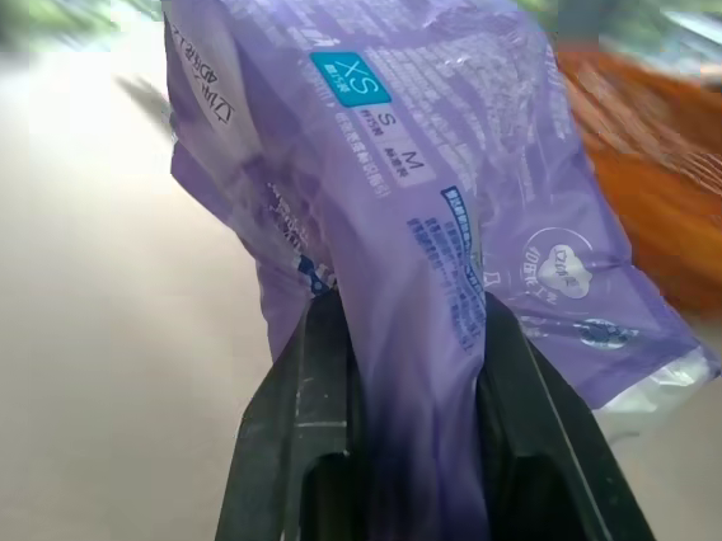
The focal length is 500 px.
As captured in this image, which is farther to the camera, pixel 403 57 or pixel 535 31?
pixel 535 31

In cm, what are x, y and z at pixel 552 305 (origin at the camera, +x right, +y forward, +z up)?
(4.3, 11.4, -0.8)

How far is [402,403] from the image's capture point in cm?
6.2

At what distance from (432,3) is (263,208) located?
6.6cm

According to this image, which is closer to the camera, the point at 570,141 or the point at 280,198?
the point at 280,198

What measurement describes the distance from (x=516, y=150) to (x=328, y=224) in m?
0.071

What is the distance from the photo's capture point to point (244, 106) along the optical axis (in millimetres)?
83

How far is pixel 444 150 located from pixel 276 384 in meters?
0.045

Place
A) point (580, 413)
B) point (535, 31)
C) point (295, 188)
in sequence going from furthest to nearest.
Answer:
point (535, 31) → point (295, 188) → point (580, 413)

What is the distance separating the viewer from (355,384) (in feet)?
0.207

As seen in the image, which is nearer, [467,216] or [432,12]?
[467,216]

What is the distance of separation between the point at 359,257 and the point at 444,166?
0.90 inches

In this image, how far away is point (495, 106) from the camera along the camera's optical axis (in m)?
0.114

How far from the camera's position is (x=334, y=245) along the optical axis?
0.224 ft

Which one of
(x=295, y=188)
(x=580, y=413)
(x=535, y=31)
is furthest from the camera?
(x=535, y=31)

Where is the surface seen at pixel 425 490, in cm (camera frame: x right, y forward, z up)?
(0.8, 6.1, -2.7)

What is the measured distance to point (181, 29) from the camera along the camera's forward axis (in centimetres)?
8.9

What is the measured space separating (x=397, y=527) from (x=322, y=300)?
0.111 ft

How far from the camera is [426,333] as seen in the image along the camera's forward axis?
0.061 metres

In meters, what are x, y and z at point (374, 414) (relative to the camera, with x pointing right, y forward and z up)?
(0.002, 0.065, -0.019)

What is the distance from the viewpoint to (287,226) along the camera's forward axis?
94mm

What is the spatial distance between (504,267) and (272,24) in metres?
0.070

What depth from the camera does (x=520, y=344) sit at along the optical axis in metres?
0.068
